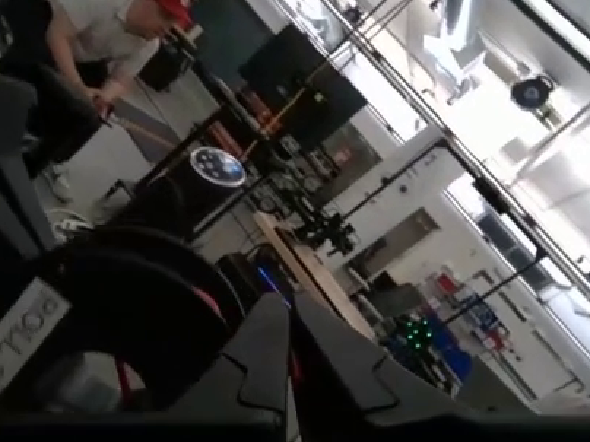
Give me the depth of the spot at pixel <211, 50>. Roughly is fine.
524 cm
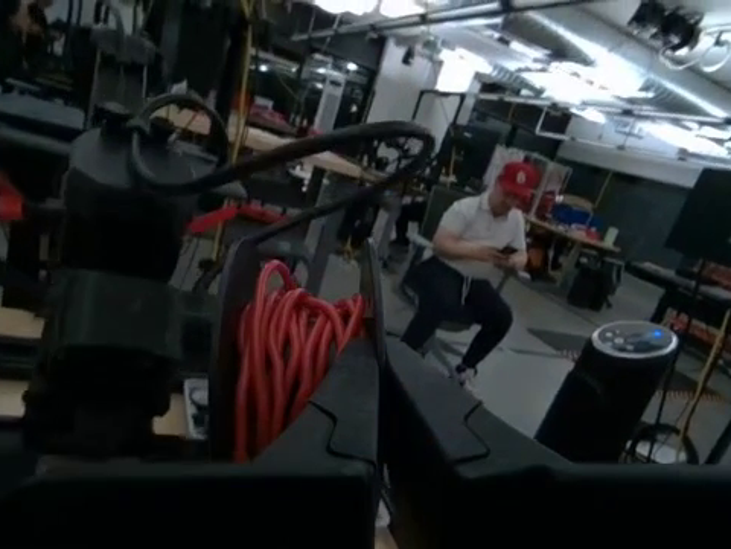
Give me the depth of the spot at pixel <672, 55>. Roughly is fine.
457 cm
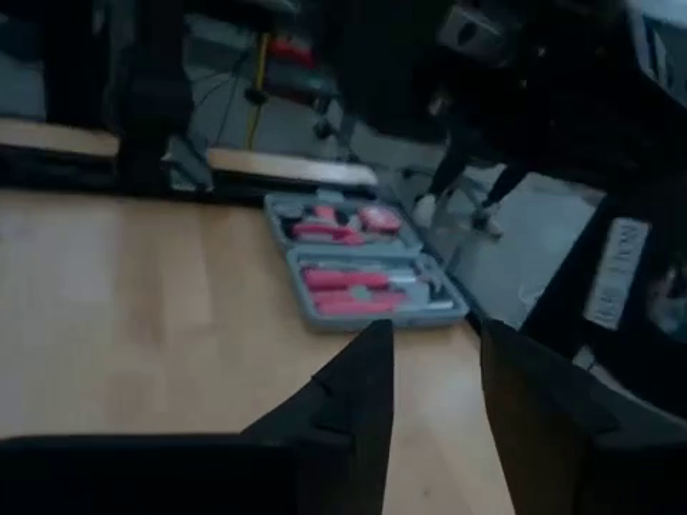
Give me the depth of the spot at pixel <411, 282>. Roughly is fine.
58 cm
